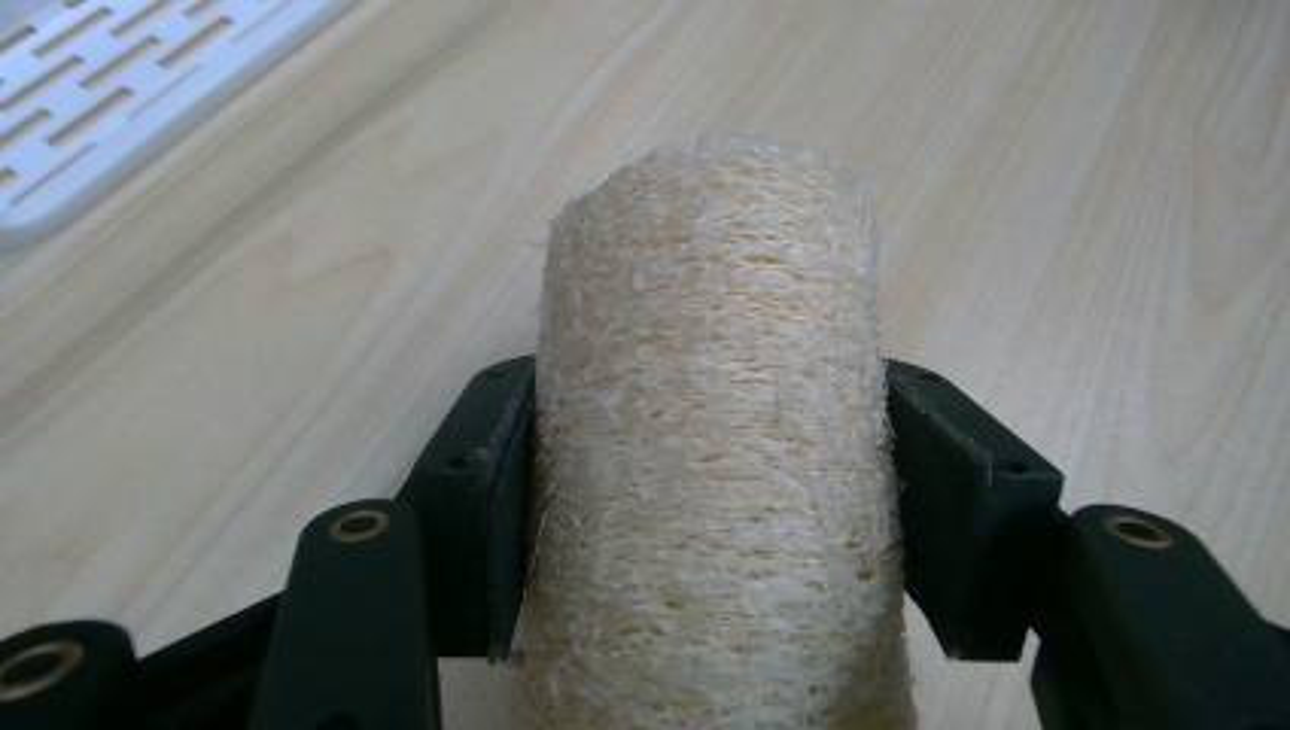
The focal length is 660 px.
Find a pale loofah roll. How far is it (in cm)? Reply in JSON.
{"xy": [713, 597], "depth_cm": 5.6}
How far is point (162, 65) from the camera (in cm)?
16.8
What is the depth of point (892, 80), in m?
0.180
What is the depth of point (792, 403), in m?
0.063
